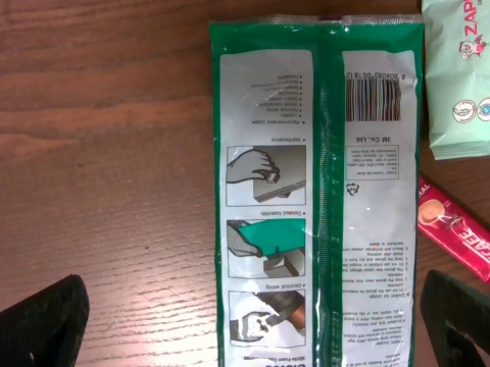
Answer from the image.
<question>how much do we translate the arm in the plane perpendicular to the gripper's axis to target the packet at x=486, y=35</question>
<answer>Right 5.7 in; up 2.7 in.</answer>
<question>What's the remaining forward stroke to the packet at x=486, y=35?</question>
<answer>5.9 in.</answer>
